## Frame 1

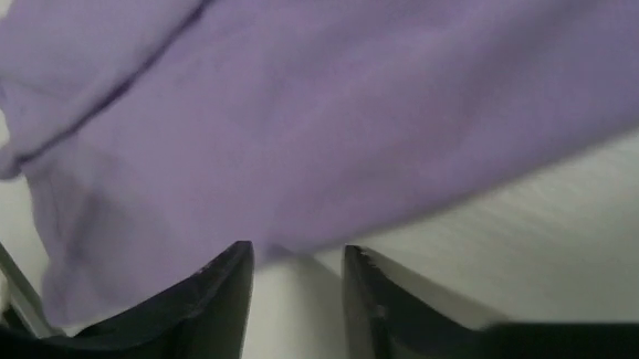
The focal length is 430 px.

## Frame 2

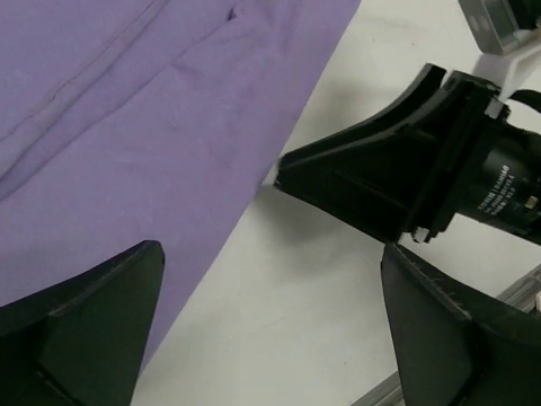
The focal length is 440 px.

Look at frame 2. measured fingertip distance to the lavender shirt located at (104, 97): 13.5 cm
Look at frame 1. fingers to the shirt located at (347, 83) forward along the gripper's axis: 4.2 cm
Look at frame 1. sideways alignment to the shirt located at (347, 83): 1.7 cm right
